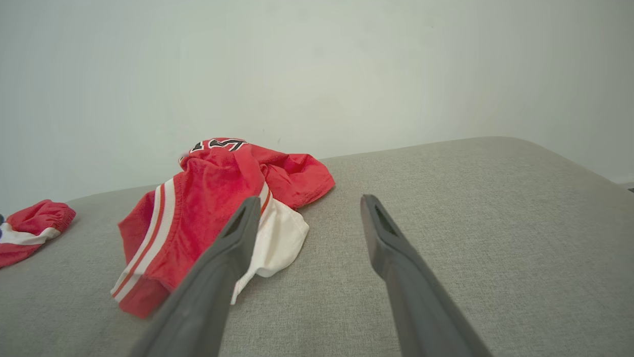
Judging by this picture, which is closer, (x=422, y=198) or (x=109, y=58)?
(x=422, y=198)

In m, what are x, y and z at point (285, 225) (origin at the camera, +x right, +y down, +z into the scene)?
(-0.031, 0.047, 0.243)

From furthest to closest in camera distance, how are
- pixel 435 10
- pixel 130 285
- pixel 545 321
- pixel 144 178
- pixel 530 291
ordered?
pixel 144 178
pixel 435 10
pixel 130 285
pixel 530 291
pixel 545 321

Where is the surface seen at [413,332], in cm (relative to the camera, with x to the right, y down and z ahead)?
(2.4, 3.8, 5.7)

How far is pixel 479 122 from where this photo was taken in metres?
0.605

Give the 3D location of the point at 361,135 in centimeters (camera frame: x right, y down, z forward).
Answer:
(11.5, -10.8, 64.0)

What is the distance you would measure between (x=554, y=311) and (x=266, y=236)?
8.96 inches

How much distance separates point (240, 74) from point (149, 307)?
1.730ft

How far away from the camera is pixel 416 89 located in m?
0.586

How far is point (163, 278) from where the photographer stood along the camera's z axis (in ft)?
0.645

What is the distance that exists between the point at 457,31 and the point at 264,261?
0.605 meters

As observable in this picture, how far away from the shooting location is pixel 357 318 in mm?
187

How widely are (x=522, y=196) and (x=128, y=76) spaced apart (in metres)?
0.820

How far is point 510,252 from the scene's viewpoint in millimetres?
211

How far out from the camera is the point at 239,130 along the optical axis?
0.656 metres

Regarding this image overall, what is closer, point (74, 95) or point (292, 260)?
point (292, 260)

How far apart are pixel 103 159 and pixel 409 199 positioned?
2.771 ft

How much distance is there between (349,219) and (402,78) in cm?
43.2

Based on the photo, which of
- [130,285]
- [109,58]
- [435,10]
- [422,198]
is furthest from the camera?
[109,58]

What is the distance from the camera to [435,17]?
0.527 metres

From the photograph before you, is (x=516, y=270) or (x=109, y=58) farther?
(x=109, y=58)

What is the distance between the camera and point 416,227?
258mm

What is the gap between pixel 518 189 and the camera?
0.288 metres
